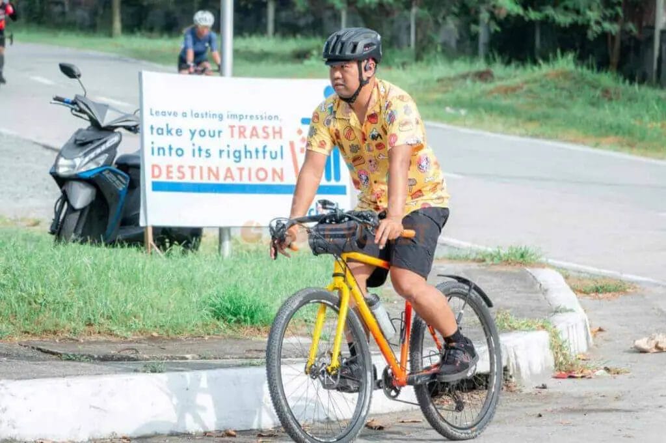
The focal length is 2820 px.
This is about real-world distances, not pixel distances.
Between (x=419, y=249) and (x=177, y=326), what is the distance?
12.6 feet

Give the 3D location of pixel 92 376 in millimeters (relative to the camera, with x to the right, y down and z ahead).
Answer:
(-1032, 664, 12086)

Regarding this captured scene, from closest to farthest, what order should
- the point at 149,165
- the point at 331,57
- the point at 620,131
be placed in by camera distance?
the point at 331,57
the point at 149,165
the point at 620,131

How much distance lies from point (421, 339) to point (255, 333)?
134 inches

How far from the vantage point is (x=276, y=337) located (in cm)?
1093

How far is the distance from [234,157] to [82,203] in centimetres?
124

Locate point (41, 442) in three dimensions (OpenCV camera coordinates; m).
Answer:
(-1.19, 0.90, 11.56)

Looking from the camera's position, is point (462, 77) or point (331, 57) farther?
point (462, 77)

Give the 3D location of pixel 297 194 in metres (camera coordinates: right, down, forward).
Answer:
(-0.15, -0.11, 11.70)

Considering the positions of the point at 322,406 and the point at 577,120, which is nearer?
the point at 322,406

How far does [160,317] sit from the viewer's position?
15.3 m

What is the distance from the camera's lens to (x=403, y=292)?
1170 centimetres

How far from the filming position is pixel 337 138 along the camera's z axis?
11.8 meters

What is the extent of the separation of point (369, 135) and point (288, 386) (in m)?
1.12

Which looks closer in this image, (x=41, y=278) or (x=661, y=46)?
(x=41, y=278)

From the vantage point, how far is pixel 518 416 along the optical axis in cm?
1322

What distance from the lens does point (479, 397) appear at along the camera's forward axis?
42.0 ft

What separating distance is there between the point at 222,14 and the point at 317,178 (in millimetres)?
8771

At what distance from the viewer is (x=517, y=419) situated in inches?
514

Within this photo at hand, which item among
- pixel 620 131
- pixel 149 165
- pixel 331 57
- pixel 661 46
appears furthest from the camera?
pixel 661 46

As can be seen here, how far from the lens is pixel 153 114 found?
63.7ft

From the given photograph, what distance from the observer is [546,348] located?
15406 mm

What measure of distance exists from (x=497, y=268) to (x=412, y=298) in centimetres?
887
